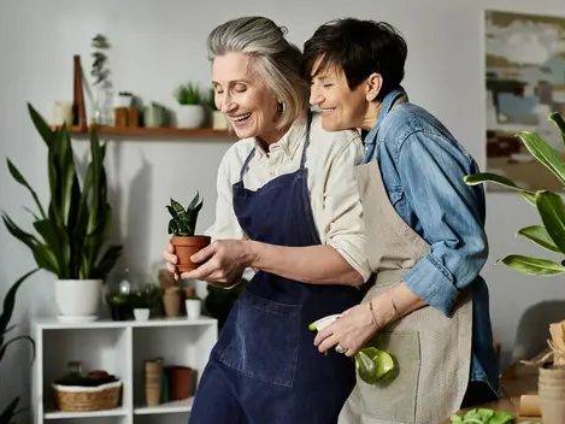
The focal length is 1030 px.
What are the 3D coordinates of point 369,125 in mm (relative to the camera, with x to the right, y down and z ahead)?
(189, -187, 2227)

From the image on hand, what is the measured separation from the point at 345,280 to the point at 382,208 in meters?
0.27

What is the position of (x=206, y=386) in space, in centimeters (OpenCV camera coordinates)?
(-18, 41, 242)

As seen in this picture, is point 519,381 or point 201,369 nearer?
point 519,381

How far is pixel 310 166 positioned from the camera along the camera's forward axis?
2355mm

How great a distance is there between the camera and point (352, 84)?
7.13ft

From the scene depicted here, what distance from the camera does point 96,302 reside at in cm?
482

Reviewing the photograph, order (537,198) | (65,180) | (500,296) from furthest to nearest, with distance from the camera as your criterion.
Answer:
(500,296) > (65,180) > (537,198)

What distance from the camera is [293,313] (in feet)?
7.63

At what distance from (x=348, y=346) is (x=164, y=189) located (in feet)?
10.8

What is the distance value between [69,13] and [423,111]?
3.39m

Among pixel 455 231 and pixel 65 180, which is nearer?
pixel 455 231

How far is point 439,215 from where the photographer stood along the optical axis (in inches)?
75.1

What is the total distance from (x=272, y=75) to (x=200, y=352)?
116 inches

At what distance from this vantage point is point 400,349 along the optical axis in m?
2.02

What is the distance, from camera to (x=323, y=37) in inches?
86.6

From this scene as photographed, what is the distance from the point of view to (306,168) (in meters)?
2.36

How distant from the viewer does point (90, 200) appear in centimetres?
506

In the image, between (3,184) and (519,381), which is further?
(3,184)

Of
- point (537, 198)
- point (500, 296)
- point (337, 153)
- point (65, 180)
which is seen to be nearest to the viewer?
point (537, 198)

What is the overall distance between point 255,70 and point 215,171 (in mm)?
2966

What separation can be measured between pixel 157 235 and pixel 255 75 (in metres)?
2.92

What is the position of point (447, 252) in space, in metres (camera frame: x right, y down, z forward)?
(0.31, 0.07, 1.90)
